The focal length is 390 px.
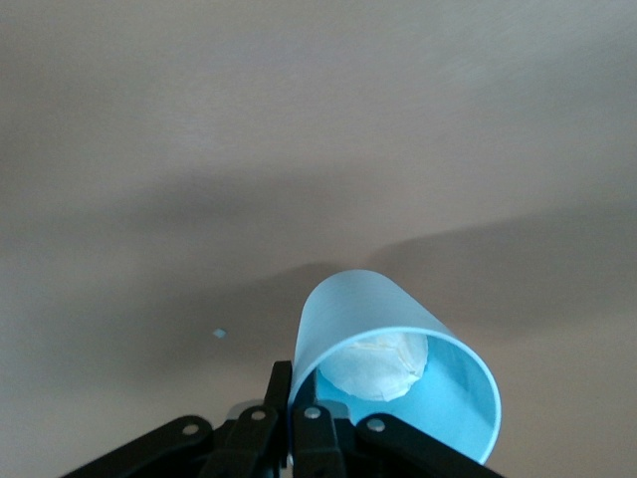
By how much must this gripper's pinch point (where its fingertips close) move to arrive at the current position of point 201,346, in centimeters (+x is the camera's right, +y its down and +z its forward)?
(-7.4, 1.5, 10.9)

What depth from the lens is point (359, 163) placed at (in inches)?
8.70

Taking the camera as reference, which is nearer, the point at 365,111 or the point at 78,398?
the point at 365,111

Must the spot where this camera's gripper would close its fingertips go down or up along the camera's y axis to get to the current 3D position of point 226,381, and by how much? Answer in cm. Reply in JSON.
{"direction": "down", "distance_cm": 4.3}

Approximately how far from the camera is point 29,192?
0.255 meters

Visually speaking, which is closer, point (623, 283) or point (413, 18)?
point (413, 18)

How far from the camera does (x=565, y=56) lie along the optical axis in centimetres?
19.0

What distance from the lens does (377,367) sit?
187 mm

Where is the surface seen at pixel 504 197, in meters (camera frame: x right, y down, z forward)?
(0.103, -0.024, 0.215)

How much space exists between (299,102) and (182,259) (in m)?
0.126

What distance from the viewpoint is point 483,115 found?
20.3 centimetres

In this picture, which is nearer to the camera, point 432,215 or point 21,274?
point 432,215

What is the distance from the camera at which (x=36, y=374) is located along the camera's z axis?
304 mm

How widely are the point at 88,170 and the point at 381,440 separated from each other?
0.786 ft

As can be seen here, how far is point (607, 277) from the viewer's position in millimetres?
221

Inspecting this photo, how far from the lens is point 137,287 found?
266 millimetres

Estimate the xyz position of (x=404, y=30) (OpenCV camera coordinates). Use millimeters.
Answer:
(43, -108, 197)

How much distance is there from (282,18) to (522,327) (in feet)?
0.747

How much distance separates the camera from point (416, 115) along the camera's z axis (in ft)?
0.684

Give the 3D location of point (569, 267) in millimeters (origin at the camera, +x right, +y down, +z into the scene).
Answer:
(145, 16, 222)

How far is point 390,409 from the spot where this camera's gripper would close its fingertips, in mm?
48

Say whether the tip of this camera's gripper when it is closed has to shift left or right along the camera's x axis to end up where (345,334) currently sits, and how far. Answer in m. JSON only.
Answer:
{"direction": "right", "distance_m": 0.019}

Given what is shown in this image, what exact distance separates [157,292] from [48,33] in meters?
0.168

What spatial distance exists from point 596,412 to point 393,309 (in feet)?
0.663

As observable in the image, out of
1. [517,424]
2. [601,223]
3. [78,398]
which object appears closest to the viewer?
[601,223]

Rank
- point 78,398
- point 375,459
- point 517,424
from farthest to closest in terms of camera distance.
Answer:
1. point 78,398
2. point 517,424
3. point 375,459

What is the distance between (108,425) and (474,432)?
29.5cm
